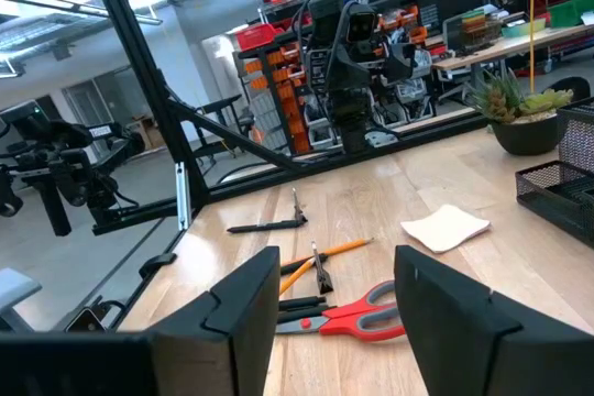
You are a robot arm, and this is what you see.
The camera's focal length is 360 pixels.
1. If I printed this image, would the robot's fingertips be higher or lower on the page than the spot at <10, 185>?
lower
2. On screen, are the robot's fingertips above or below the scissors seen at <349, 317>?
above
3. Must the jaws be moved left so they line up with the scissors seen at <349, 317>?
no
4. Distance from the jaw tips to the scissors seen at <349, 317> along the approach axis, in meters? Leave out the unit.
0.17
